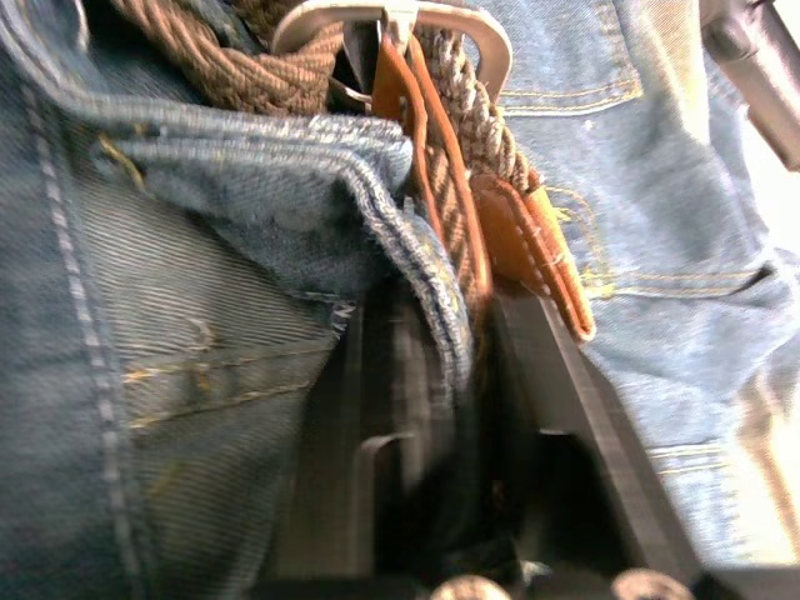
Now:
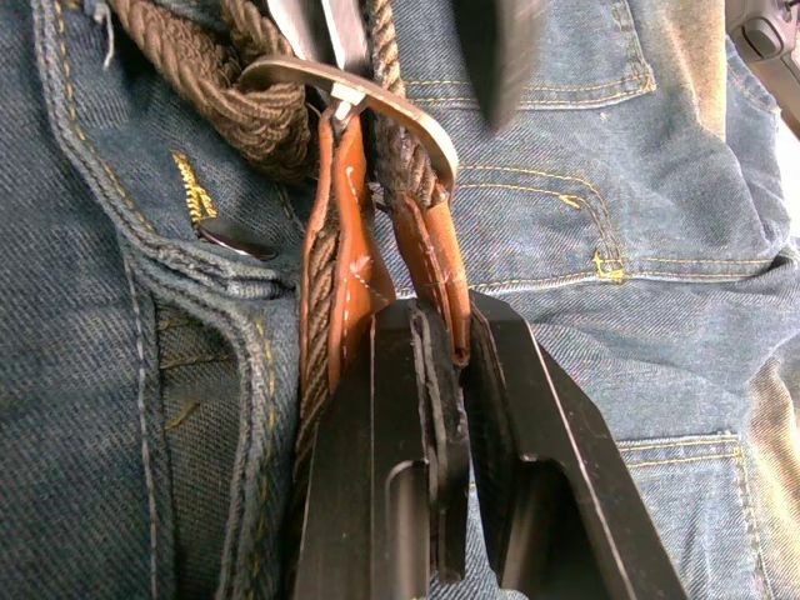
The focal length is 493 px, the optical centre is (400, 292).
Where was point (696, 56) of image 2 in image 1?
[679, 64]
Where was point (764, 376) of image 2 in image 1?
[750, 386]
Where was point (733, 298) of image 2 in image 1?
[720, 309]
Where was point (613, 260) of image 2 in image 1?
[603, 275]
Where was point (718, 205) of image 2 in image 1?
[704, 214]
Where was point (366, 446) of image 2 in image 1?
on the gripper
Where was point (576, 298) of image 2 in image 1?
hidden
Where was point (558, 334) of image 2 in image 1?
hidden
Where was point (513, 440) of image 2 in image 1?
on the gripper
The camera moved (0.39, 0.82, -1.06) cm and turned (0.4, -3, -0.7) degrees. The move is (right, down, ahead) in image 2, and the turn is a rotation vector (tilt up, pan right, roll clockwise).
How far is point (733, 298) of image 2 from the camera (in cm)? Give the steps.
In image 1: (720, 309)
Lens distortion: small
With the camera's turn undone = (720, 309) rotated by (-0.4, 3, 0.7) degrees = (758, 317)
Disparity in x = 758 - 733 = 25 px
Pixels from centre = 758 - 400 = 358 px
Depth = (focal length × move right - pixels from centre × move ahead) / disparity = (493 × 0.39 - 358 × (-1.06)) / 25 = (192.27 - (-379.48)) / 25 = 571.75 / 25 = 22.9 cm
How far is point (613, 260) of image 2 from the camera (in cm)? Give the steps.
In image 1: (603, 275)
Lens distortion: small
With the camera's turn undone = (603, 275) rotated by (-0.4, 3, 0.7) degrees = (634, 281)
Disparity in x = 634 - 613 = 21 px
Pixels from centre = 634 - 400 = 234 px
Depth = (focal length × move right - pixels from centre × move ahead) / disparity = (493 × 0.39 - 234 × (-1.06)) / 21 = (192.27 - (-248.04)) / 21 = 440.31 / 21 = 21.0 cm
